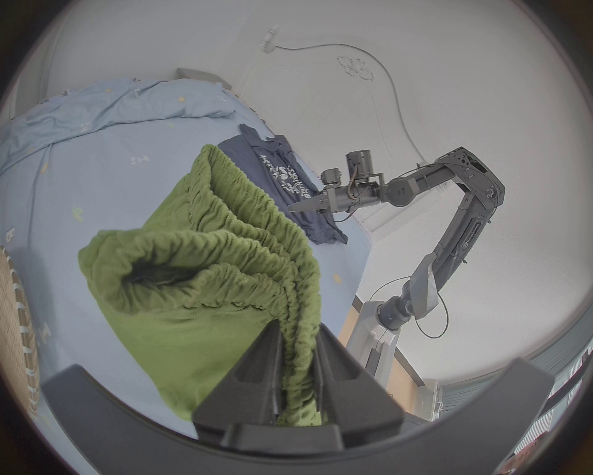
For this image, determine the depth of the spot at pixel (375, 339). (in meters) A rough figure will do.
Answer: roughly 0.36 m
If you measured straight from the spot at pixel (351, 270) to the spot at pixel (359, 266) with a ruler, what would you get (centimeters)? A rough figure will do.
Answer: roughly 7 cm
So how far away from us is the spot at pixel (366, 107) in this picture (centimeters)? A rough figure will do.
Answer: roughly 58 cm
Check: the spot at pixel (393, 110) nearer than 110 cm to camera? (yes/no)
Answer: yes
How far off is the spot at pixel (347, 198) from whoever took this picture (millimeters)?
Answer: roughly 299 mm
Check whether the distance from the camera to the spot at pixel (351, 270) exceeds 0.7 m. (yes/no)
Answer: no
